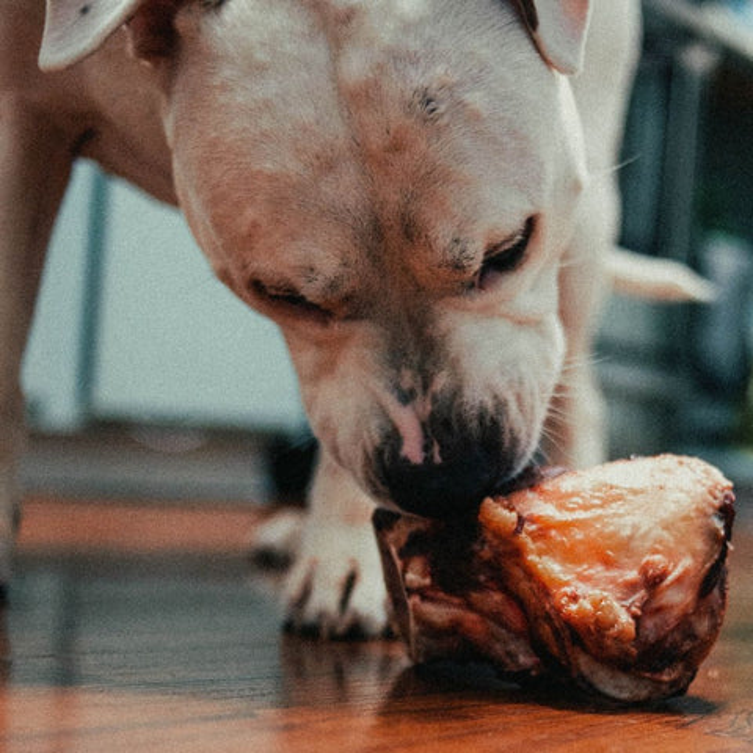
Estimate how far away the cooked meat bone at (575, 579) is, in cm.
45.9
